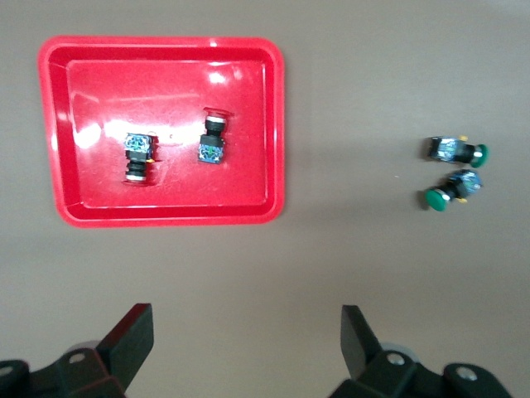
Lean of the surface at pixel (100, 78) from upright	89°
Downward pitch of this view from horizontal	80°
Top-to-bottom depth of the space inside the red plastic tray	2.7 cm
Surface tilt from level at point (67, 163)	66°
